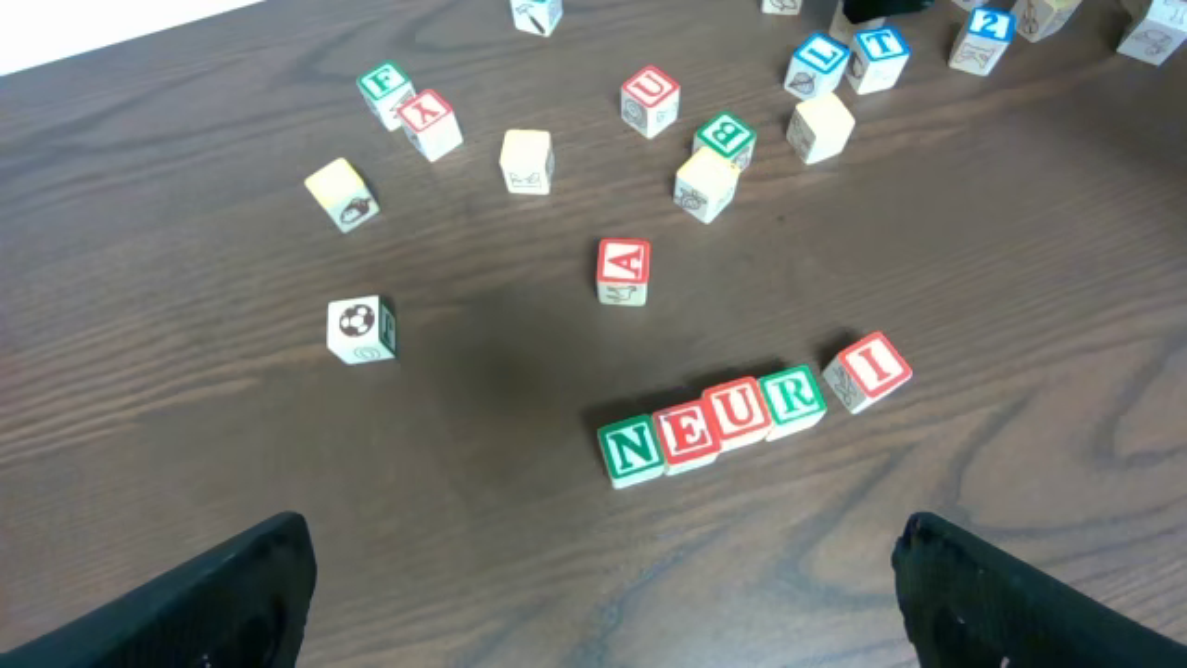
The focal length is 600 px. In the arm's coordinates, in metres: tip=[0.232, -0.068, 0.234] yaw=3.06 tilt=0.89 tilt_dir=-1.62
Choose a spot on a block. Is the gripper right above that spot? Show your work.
Block: pixel (867, 372)
Where the gripper would land: (610, 591)
Error right in the picture ~ 0.139 m
Error up in the picture ~ 0.110 m
Picture right, in the arm's axes = (cos(yaw), sin(yaw)) = (cos(3.06), sin(3.06)) = (-0.997, 0.082)
Picture up, in the arm's axes = (-sin(yaw), cos(yaw)) = (-0.082, -0.997)
Move = error right * picture right + error up * picture up = 0.139 * (-0.997, 0.082) + 0.110 * (-0.082, -0.997) = (-0.148, -0.098) m
Target = tip + move = (0.232, -0.068) + (-0.148, -0.098) = (0.084, -0.166) m
Distance to move = sqrt((-0.148)**2 + (-0.098)**2) = 0.178 m
Lined up (within 0.02 m)? 0.178 >= 0.02, so no
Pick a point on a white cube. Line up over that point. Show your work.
White cube: pixel (822, 123)
Where the gripper would land: (610, 591)
Error right in the picture ~ 0.138 m
Error up in the picture ~ 0.281 m
Picture right, in the arm's axes = (cos(yaw), sin(yaw)) = (cos(3.06), sin(3.06)) = (-0.997, 0.082)
Picture up, in the arm's axes = (-sin(yaw), cos(yaw)) = (-0.082, -0.997)
Move = error right * picture right + error up * picture up = 0.138 * (-0.997, 0.082) + 0.281 * (-0.082, -0.997) = (-0.161, -0.269) m
Target = tip + move = (0.232, -0.068) + (-0.161, -0.269) = (0.071, -0.337) m
Distance to move = sqrt((-0.161)**2 + (-0.269)**2) = 0.313 m
Already lined up (within 0.02 m)? 0.313 >= 0.02, so no
